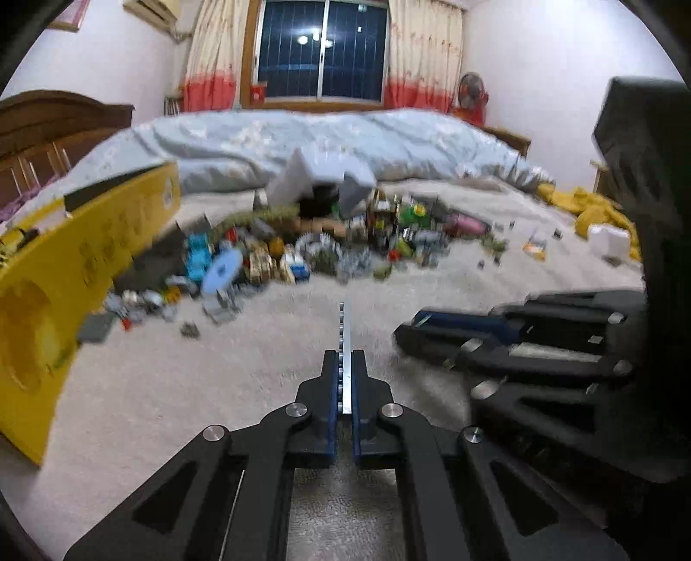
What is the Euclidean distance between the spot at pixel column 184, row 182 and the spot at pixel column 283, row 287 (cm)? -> approx 43.0 centimeters
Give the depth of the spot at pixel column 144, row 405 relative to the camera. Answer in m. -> Its depth is about 0.102 meters.
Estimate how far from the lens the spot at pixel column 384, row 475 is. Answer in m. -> The depth is 0.091 meters.
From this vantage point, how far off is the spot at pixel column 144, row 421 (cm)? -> It's about 9.4 centimeters away.
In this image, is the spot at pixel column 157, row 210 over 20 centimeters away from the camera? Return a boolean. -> true
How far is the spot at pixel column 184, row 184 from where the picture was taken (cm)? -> It's roughly 44.0 centimeters from the lens.
